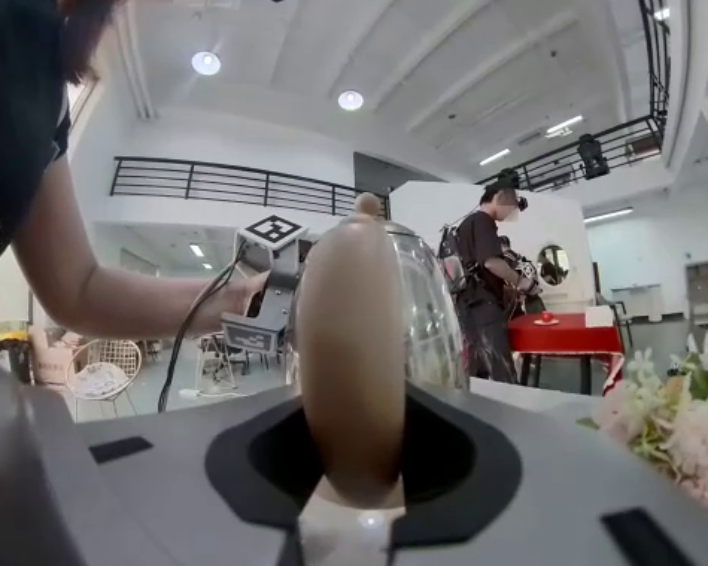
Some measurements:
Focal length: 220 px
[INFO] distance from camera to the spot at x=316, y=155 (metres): 4.85
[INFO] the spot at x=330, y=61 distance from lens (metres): 3.75
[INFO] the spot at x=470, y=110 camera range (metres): 4.91
